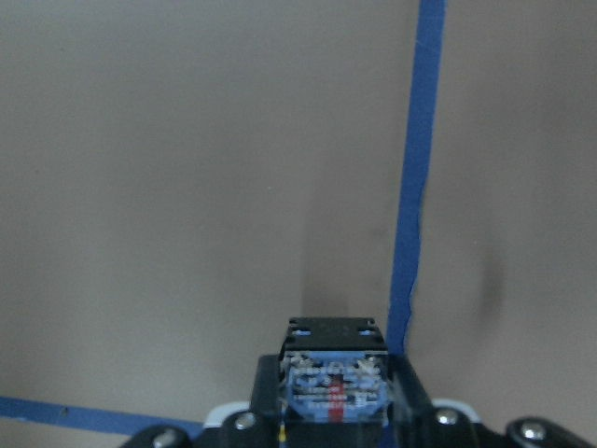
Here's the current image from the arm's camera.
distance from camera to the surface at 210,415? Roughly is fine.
I'd say 17 cm.

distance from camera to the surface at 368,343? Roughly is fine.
I'd say 14 cm.

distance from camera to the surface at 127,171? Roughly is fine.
I'd say 18 cm.

